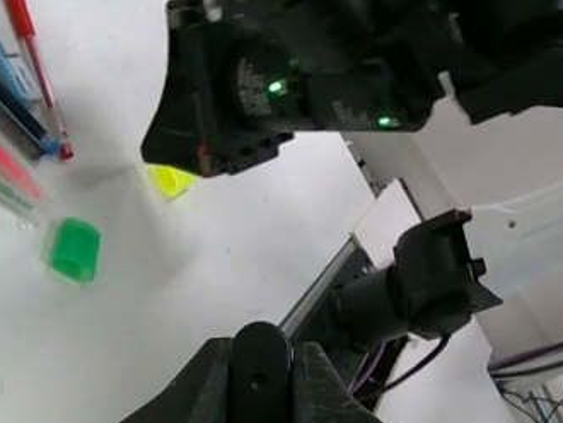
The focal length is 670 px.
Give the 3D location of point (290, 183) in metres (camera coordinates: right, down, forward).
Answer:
(0.009, -0.026, 0.649)

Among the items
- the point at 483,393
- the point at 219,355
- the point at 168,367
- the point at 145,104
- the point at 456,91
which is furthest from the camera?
the point at 483,393

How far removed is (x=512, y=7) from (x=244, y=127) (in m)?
0.158

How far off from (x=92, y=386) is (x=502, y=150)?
62.3 centimetres

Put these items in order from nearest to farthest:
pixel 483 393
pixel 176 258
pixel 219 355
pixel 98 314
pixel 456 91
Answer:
1. pixel 219 355
2. pixel 456 91
3. pixel 98 314
4. pixel 176 258
5. pixel 483 393

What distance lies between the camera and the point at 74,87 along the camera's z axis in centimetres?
45.8

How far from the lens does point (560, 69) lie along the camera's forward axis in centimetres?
29.1

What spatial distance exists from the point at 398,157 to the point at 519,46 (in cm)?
58.8

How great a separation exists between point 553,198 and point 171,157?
275 millimetres

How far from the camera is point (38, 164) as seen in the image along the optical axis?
1.326 feet

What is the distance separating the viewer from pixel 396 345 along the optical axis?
68.2 centimetres

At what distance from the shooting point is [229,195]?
1.821 feet

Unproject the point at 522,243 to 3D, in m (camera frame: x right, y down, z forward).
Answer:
(0.179, 0.024, 0.492)

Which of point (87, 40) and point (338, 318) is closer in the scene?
point (87, 40)

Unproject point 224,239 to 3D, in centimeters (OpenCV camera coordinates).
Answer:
(-4.5, 2.3, 52.6)

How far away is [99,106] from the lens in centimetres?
47.1

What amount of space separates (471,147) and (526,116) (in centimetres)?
7.3

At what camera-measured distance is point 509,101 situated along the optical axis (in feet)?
1.002

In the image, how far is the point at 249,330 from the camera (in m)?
0.131

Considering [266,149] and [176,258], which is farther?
[176,258]

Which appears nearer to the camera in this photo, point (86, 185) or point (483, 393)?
point (86, 185)

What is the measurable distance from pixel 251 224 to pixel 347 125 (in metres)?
0.238

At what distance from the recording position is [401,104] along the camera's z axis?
0.325 m
